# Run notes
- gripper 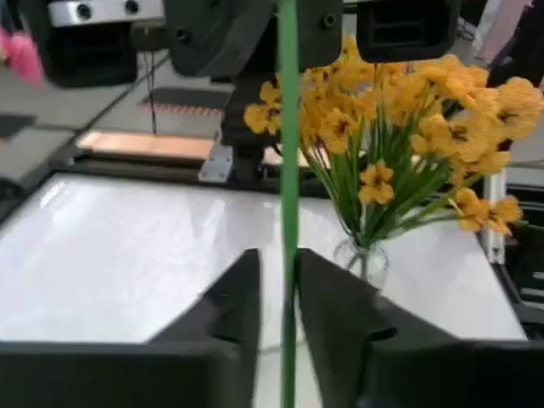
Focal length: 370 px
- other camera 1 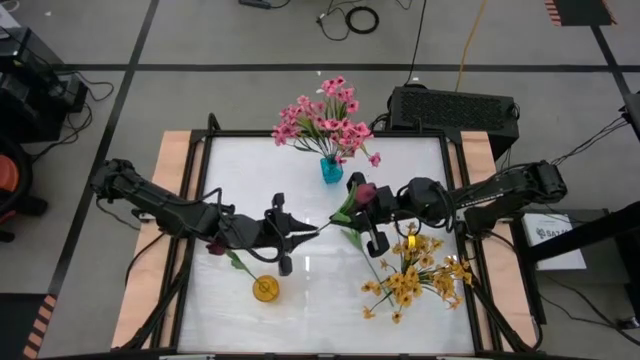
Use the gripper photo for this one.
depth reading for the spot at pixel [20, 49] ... 0.22 metres
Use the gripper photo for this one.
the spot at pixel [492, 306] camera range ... 0.47 metres
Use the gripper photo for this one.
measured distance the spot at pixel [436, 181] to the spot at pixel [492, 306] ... 0.27 metres
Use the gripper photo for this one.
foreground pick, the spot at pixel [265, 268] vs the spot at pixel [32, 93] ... The spot at pixel [265, 268]
